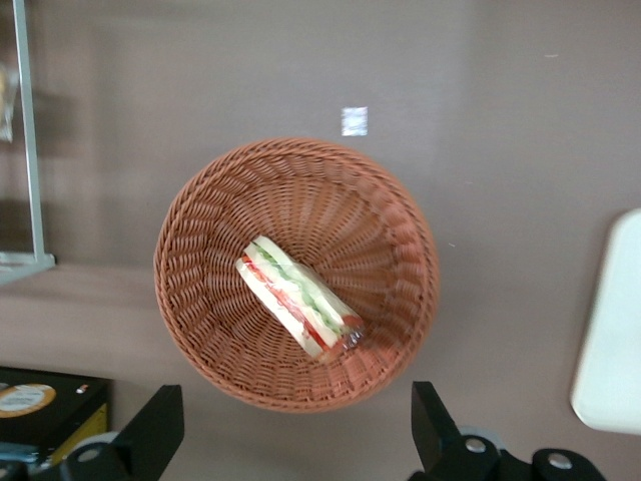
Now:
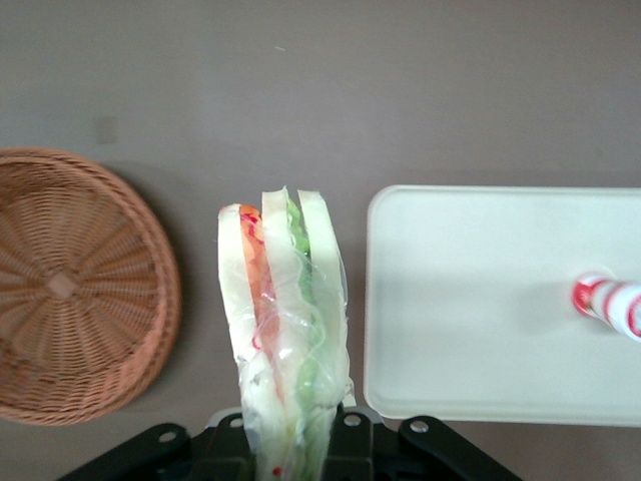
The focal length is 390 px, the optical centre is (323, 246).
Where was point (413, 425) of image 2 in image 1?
on the gripper
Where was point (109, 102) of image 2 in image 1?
[363, 93]
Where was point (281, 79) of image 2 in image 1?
[547, 88]
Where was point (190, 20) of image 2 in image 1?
[463, 15]
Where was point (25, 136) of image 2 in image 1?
[269, 120]
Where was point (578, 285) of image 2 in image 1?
out of view
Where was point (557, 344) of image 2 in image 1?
out of view
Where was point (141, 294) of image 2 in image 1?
[374, 292]
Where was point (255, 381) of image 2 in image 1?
moved
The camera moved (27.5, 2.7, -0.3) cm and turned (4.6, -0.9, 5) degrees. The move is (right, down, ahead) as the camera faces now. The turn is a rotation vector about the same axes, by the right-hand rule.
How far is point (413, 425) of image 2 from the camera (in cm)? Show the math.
In image 1: it moves with the camera, so can't triangulate
Estimated depth ≈ 10.7 cm
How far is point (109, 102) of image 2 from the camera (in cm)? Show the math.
In image 1: (363, 93)
Lens distortion: small
With the camera's turn undone = (363, 93) rotated by (-4.6, 0.9, -5) degrees = (356, 125)
Shift in x = 356 − 109 = 247 px
Pixels from centre = 356 − 323 = 33 px
Depth = (focal length × move right − pixels from centre × move ahead) / shift = (390 × 27.5 − 33 × (-0.3)) / 247 = (10725 − (-9.9)) / 247 = 10734.9 / 247 = 43.5 cm
